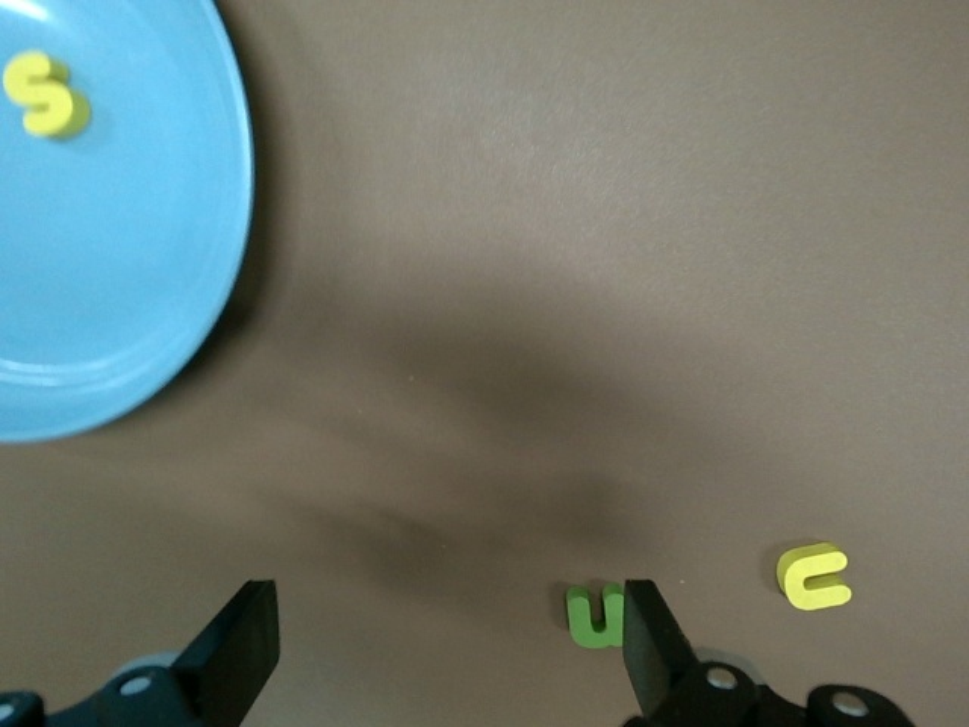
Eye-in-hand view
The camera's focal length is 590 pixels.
Input: How far is the blue plate at [126, 215] from where the fingertips are? Roughly is fine.
Output: about 0.17 m
Input: Along the line the hand is pointing, how far ahead of the fingertips does the yellow letter at [35, 79] lie? Roughly is fine.
Output: about 0.04 m
Input: sideways + vertical offset from gripper axis to the yellow letter at [35, 79]
Roughly is fine.
Output: left by 0.14 m and up by 0.15 m
